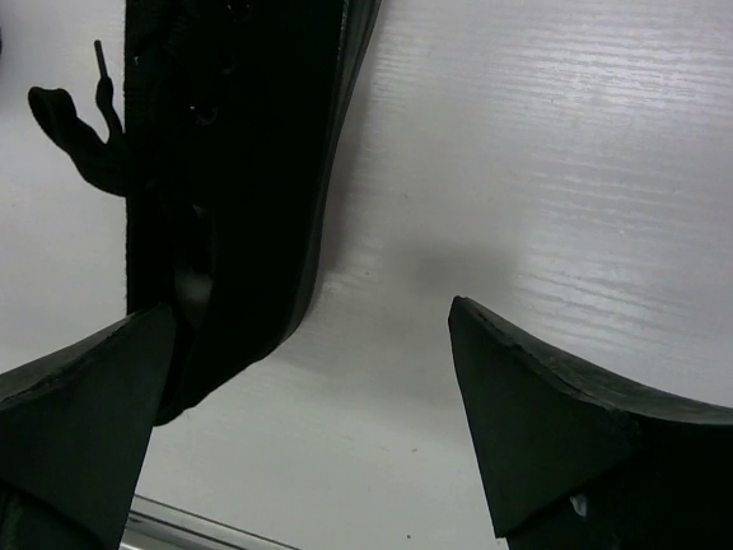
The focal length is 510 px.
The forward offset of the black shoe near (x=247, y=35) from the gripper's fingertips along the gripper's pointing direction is 6.7 centimeters.
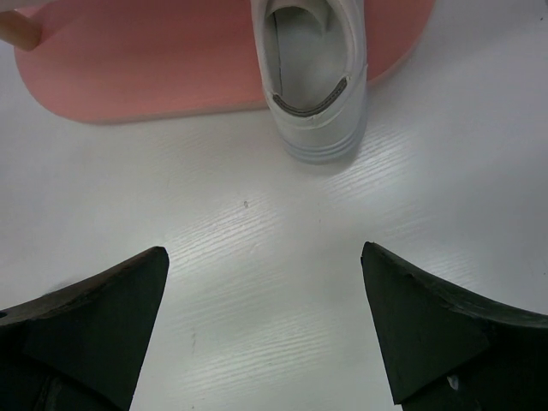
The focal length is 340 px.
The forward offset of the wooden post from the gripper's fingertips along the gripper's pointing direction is 24.2 centimeters.
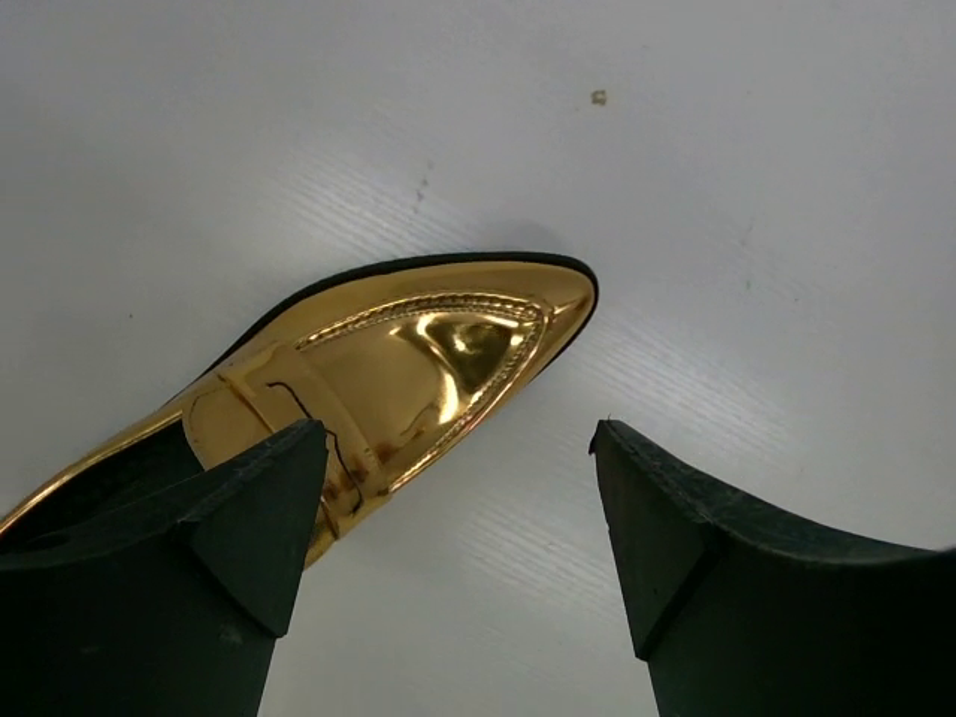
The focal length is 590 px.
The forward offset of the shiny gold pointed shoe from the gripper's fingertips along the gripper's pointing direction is 8.2 centimeters.
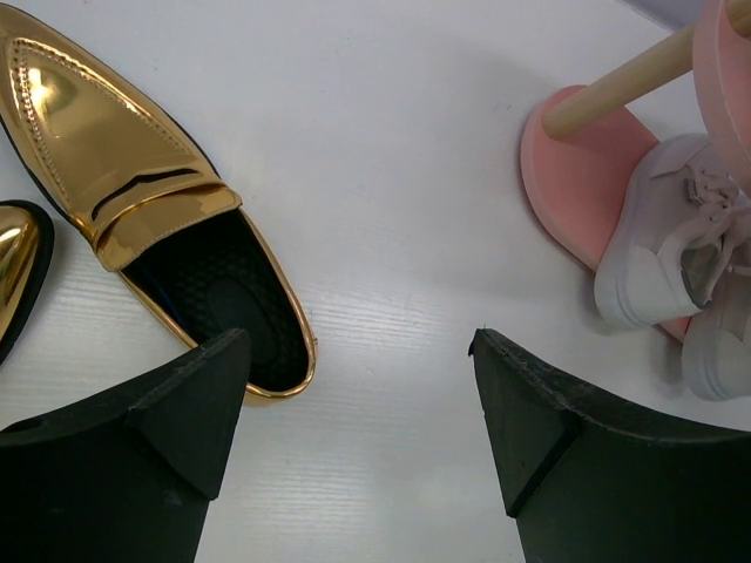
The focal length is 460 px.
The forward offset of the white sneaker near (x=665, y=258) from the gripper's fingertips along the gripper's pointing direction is 18.4 centimeters.
